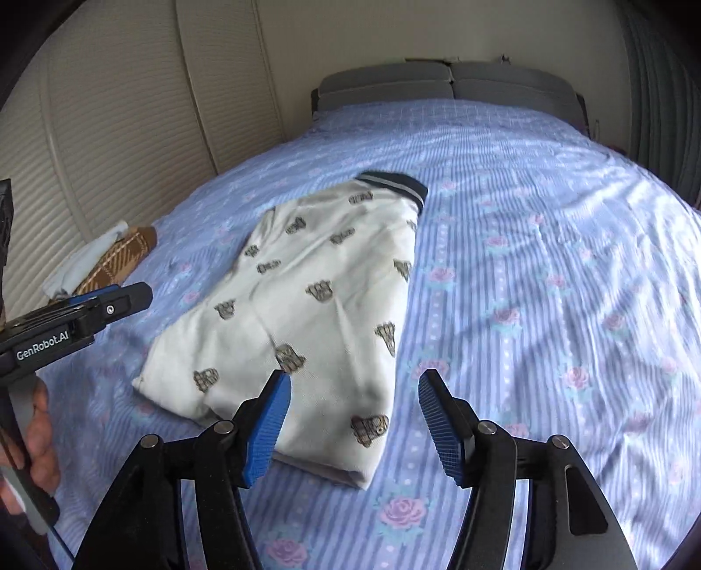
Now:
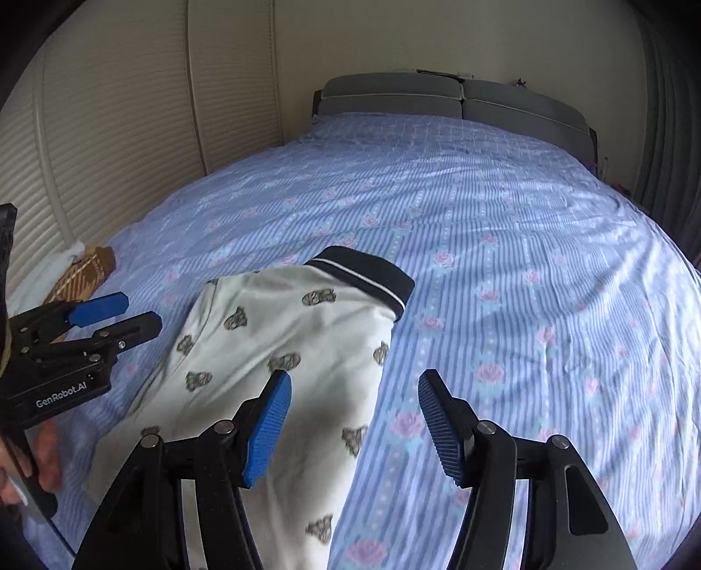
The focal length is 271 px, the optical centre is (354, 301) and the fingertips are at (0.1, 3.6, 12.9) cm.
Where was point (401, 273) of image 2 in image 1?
[418, 183]
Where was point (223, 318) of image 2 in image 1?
[284, 228]
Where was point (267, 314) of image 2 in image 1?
[321, 216]
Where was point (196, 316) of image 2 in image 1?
[258, 234]
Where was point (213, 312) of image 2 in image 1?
[274, 227]
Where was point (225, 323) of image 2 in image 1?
[288, 229]
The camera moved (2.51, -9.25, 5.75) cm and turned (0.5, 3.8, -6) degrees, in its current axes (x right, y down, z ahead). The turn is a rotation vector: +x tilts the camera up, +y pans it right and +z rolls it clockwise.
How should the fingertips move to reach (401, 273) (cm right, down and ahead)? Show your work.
Match in image 1: (418, 183)
Lens distortion: too large to triangulate
Estimated depth ≈ 20.1 cm
Right of the camera = (x − centre x) × depth / focal length = (401 − 354) × 20.1 / 271 = 3.5 cm
Down from the camera = (y − centre y) × depth / focal length = (273 − 301) × 20.1 / 271 = -2.1 cm
Offset = (right, down, depth) − fingertips = (3.5, -2.1, 20.1) − (0.1, 3.6, 12.9) = (3.4, -5.7, 7.2) cm
Would closing now pinch that exact spot? no
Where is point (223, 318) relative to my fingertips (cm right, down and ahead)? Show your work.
Match in image 1: (284, 228)
Lens distortion: too large to triangulate
Estimated depth ≈ 19.9 cm
Right of the camera ≈ -10.5 cm
Down from the camera ≈ 1.4 cm
Offset = (right, down, depth) − fingertips = (-10.5, 1.4, 19.9) − (0.1, 3.6, 12.9) = (-10.6, -2.2, 7.0) cm
Would closing now pinch that exact spot? no
